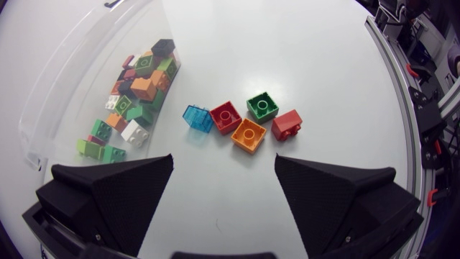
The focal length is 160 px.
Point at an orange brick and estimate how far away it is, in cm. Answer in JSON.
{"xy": [142, 88], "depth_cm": 20.1}
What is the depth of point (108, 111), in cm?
14.3
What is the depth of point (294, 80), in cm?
24.1
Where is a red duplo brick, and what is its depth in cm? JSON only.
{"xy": [286, 123], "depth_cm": 18.0}
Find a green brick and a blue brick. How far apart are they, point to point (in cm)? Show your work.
Green brick: at (262, 107), depth ≈ 21.7 cm
Blue brick: at (197, 116), depth ≈ 20.6 cm
Offset in the image plane ≈ 8.7 cm
Depth offset = 21.7 - 20.6 = 1.1 cm
Straight-line distance = sqrt(offset in the image plane^2 + depth offset^2) = sqrt(8.7^2 + 1.1^2) = 8.8 cm
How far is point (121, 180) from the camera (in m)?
0.052
